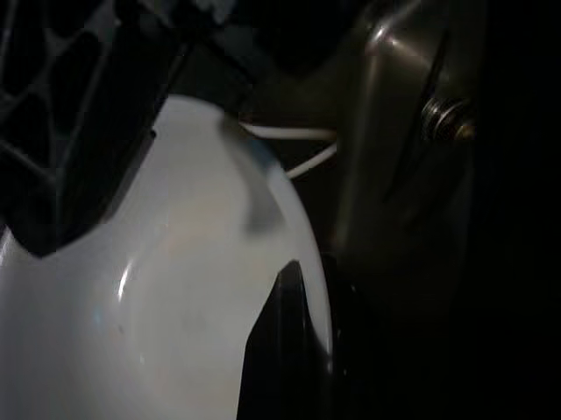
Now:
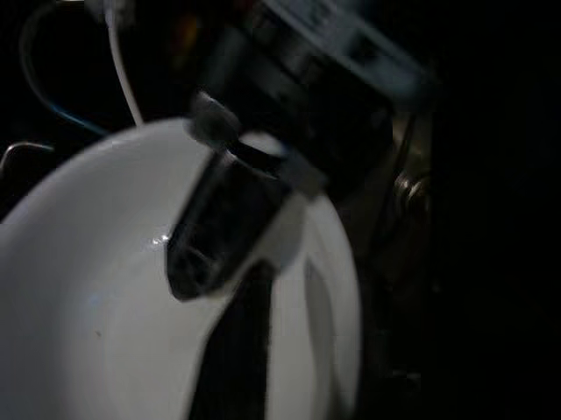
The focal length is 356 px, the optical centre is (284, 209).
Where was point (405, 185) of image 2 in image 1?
[434, 113]
